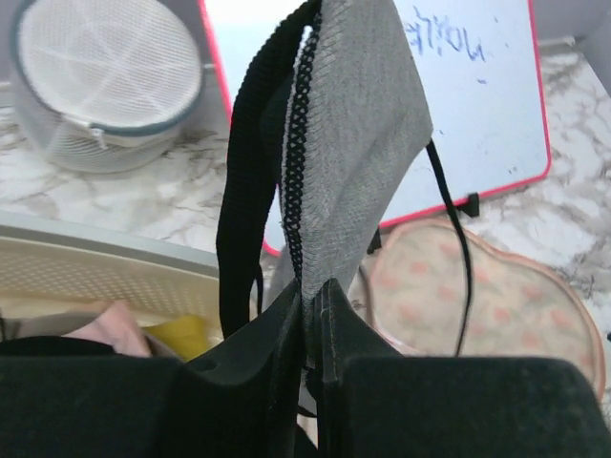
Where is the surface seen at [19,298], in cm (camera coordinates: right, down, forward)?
(-22.8, 5.5, 34.2)

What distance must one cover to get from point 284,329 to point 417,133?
115mm

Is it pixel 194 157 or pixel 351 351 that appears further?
pixel 194 157

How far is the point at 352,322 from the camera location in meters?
0.098

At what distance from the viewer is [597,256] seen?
54.5cm

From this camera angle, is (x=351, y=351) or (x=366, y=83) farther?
(x=366, y=83)

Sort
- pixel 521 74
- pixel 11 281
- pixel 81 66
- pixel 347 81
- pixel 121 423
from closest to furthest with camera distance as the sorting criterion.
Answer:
pixel 121 423
pixel 347 81
pixel 11 281
pixel 81 66
pixel 521 74

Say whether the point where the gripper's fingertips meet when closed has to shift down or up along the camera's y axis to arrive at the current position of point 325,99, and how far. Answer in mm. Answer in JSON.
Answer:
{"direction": "up", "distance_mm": 53}

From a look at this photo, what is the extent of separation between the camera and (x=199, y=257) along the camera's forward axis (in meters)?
0.257

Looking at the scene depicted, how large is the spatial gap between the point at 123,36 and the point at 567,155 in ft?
2.020

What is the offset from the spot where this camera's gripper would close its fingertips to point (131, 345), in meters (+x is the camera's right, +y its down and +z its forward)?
(-0.137, 0.070, 0.177)

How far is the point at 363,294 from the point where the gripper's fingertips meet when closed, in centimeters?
33.2

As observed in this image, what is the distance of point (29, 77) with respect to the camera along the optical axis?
36.3 centimetres

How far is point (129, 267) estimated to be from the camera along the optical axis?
0.938 feet

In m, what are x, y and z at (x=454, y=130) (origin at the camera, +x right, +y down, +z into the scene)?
(0.182, -0.120, 0.493)

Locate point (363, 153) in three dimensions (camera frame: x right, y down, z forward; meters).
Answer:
(0.018, -0.024, 0.130)

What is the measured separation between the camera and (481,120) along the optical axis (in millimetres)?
505

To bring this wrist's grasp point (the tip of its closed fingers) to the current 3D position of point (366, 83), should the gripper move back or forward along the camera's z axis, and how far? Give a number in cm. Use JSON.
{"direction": "back", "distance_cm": 2.8}

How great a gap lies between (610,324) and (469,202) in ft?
0.814

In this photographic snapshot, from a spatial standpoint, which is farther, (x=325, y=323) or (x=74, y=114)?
(x=74, y=114)

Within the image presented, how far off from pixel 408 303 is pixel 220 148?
11.54 inches

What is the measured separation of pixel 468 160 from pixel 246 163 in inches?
17.26

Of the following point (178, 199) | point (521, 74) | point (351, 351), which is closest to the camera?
point (351, 351)

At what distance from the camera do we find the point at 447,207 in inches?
19.66

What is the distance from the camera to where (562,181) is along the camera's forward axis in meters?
0.586

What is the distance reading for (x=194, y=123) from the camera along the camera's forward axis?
522mm

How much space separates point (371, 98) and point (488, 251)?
0.450 metres
